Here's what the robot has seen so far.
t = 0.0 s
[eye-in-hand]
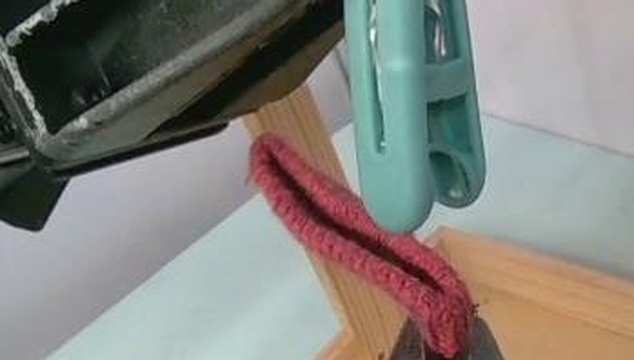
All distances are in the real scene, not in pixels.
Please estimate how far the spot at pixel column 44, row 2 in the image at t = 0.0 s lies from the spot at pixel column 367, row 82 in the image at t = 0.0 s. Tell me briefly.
Approximately 75 mm.

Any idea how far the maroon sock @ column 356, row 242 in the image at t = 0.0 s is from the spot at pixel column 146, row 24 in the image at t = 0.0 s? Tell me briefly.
About 64 mm, straight-line.

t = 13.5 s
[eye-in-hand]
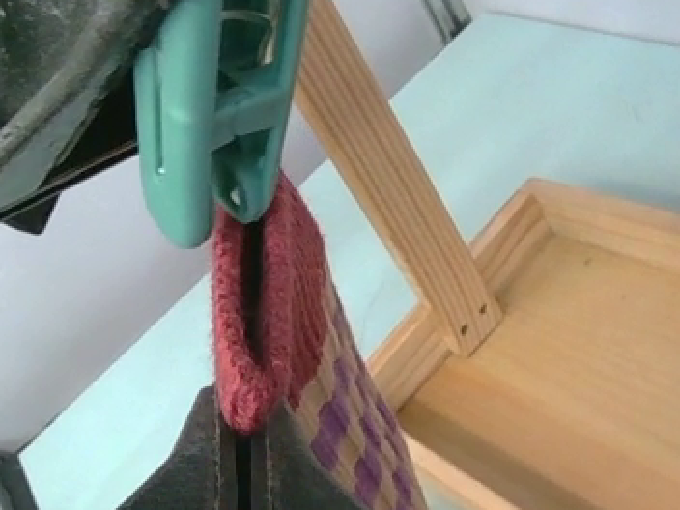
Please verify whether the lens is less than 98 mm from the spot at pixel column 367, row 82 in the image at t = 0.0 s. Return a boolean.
False

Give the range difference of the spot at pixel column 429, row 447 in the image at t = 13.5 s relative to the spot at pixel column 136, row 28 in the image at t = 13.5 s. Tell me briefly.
About 496 mm further away.

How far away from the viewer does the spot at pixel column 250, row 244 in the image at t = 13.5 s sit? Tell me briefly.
Around 136 mm.

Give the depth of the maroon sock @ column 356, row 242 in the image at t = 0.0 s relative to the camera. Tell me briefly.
I'd estimate 129 mm.

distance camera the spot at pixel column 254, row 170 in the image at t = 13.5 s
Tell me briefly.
Estimated at 126 mm.

